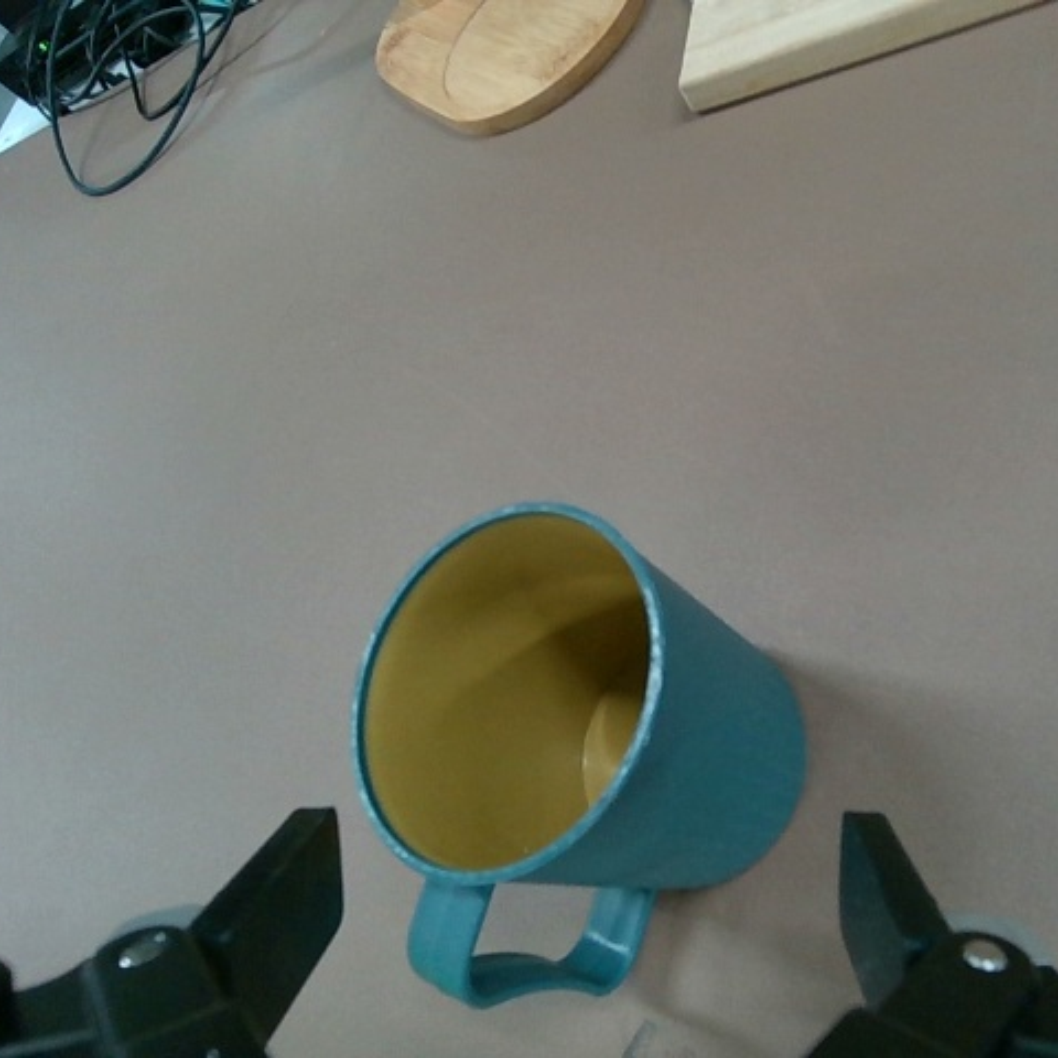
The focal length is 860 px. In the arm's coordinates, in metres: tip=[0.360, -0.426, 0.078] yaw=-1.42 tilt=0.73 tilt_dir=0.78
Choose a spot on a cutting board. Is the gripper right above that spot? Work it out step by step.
Cutting board: pixel (748, 45)
Going straight down, the gripper lands at: (590, 861)
Error right in the image ~ 0.030 m
Error up in the image ~ 0.324 m
Image right, in the arm's axes = (cos(yaw), sin(yaw)) = (cos(-1.42), sin(-1.42)) = (0.150, -0.989)
Image up, in the arm's axes = (-sin(yaw), cos(yaw)) = (0.989, 0.150)
Move = error right * image right + error up * image up = 0.030 * (0.150, -0.989) + 0.324 * (0.989, 0.150) = (0.325, 0.019) m
Target = tip + move = (0.360, -0.426) + (0.325, 0.019) = (0.685, -0.407) m
Length of the move = sqrt(0.325**2 + 0.019**2) = 0.326 m
Lined up (within 0.02 m)? 0.326 >= 0.02, so no
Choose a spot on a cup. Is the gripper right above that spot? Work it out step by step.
Cup: pixel (565, 726)
Going straight down, the gripper lands at: (590, 861)
Error right in the image ~ -0.050 m
Error up in the image ~ 0.049 m
Image right, in the arm's axes = (cos(yaw), sin(yaw)) = (cos(-1.42), sin(-1.42)) = (0.150, -0.989)
Image up, in the arm's axes = (-sin(yaw), cos(yaw)) = (0.989, 0.150)
Move = error right * image right + error up * image up = -0.050 * (0.150, -0.989) + 0.049 * (0.989, 0.150) = (0.041, 0.057) m
Target = tip + move = (0.360, -0.426) + (0.041, 0.057) = (0.401, -0.369) m
Length of the move = sqrt(0.041**2 + 0.057**2) = 0.070 m
Lined up (within 0.02 m)? 0.070 >= 0.02, so no
